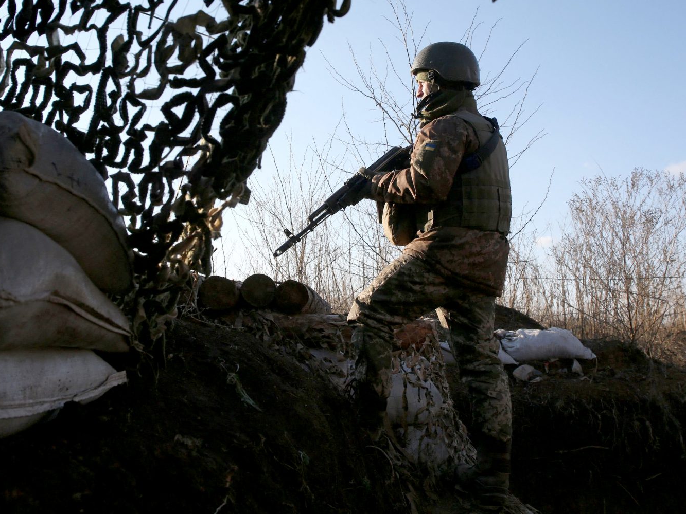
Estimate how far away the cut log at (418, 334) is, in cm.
389.5
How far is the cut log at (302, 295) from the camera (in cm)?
392.6
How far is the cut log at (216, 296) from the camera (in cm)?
389.6
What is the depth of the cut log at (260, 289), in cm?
390.0
